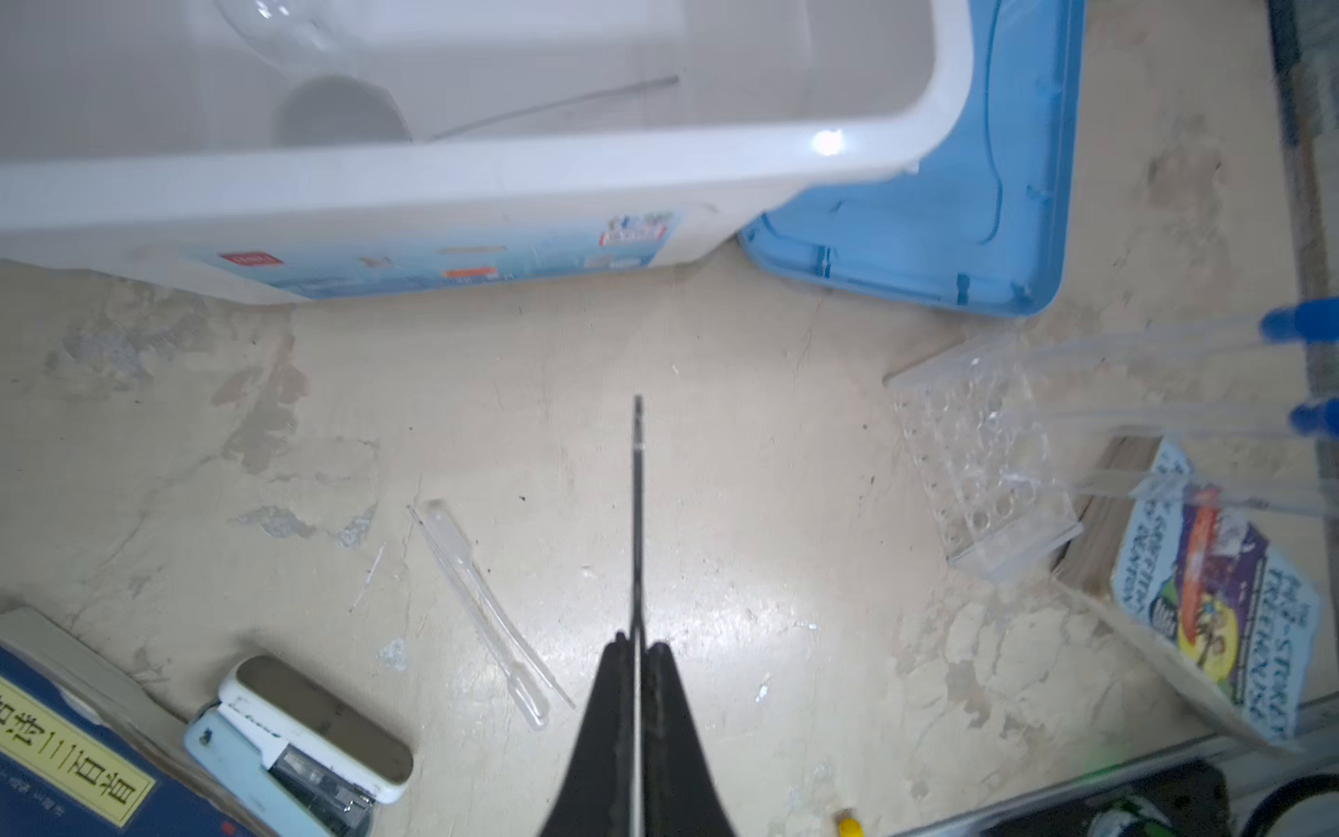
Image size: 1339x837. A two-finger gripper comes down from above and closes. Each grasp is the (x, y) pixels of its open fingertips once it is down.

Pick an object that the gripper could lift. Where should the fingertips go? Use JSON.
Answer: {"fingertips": [[1024, 515], [1047, 561]]}

